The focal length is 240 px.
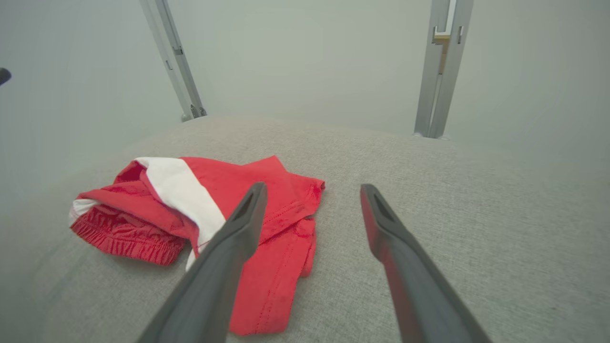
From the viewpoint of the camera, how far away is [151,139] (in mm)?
517

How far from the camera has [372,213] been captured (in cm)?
8.9

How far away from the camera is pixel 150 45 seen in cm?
86.2

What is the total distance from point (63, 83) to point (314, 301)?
3.166ft

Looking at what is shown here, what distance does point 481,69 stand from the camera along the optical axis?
51.8 cm

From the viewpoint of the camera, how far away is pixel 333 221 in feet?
0.769

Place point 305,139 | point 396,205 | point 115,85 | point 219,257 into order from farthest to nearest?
1. point 115,85
2. point 305,139
3. point 396,205
4. point 219,257

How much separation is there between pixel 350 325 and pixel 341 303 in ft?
0.050

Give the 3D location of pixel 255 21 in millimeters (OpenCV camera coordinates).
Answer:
(-156, -483, 749)

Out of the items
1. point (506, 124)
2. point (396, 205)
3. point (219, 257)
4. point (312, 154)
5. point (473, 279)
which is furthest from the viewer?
point (506, 124)

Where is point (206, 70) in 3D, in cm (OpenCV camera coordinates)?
(-41.0, -42.7, 98.7)

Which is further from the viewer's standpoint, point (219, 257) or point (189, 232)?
point (189, 232)

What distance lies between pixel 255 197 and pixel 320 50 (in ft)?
2.312

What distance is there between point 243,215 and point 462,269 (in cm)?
18.1

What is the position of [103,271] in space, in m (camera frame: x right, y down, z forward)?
(-0.205, 0.102, 0.235)

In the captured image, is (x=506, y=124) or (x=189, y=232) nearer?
(x=189, y=232)

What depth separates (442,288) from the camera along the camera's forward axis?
0.061 m

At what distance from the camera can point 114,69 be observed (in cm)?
78.5

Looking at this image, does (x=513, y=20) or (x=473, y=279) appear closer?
(x=473, y=279)

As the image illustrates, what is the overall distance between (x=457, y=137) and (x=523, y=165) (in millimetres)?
368

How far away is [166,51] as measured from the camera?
3.036ft

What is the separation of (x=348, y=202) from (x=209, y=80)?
0.981m

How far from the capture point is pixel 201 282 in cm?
6.1
